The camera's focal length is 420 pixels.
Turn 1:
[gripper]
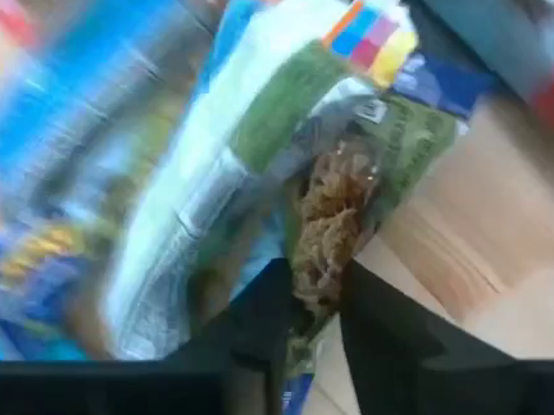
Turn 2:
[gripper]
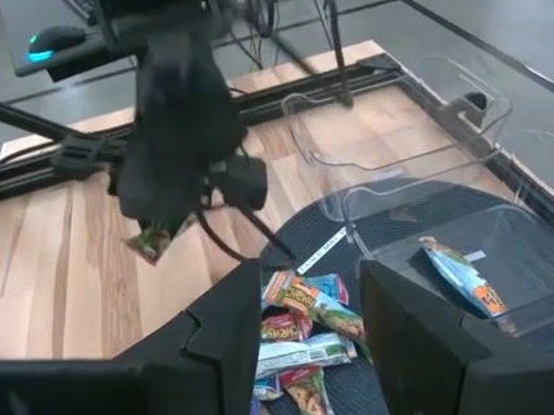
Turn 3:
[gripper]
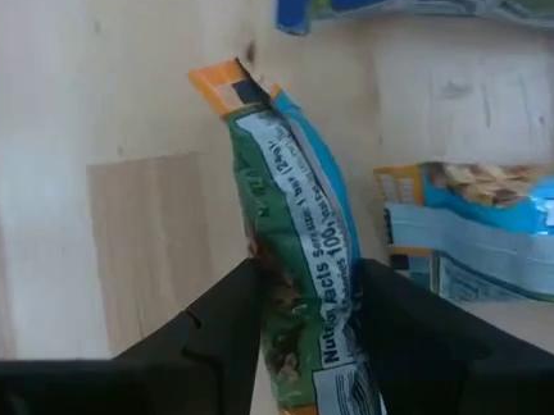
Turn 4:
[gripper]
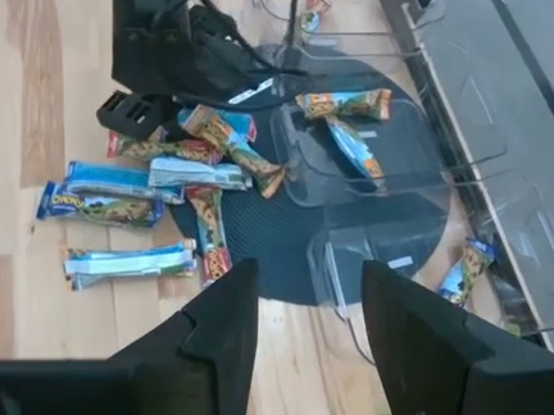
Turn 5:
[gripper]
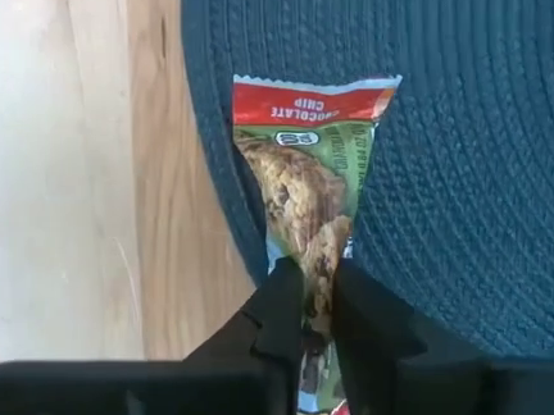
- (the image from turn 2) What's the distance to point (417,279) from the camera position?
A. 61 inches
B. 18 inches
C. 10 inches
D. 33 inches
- B.
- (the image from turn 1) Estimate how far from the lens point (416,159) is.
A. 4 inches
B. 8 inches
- A.
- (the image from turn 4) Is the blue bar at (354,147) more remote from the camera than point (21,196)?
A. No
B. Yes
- B.
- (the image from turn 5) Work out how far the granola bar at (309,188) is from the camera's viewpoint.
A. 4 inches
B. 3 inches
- A.
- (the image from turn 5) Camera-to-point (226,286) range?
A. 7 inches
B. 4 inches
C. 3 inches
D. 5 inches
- D.
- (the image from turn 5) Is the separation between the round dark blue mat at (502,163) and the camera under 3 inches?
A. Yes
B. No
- B.
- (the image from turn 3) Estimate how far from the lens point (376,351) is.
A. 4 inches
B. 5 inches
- A.
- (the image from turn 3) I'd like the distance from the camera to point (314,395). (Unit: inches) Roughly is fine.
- 4 inches
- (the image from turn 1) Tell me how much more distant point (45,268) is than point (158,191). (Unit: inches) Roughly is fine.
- 1 inch
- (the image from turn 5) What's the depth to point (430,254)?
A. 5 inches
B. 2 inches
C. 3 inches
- A.
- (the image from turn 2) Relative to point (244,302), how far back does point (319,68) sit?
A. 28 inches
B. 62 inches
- A.
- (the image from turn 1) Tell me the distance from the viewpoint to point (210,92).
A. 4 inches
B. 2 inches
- A.
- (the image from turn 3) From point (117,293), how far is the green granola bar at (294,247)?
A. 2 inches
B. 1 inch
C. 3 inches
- C.
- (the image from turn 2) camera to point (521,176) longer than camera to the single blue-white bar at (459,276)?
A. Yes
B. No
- A.
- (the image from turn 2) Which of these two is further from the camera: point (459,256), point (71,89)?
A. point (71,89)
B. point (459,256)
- A.
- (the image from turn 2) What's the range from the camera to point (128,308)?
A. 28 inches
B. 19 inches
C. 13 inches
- B.
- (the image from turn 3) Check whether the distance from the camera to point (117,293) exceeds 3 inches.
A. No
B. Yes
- B.
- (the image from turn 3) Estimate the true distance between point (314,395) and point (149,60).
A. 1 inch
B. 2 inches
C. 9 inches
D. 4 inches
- D.
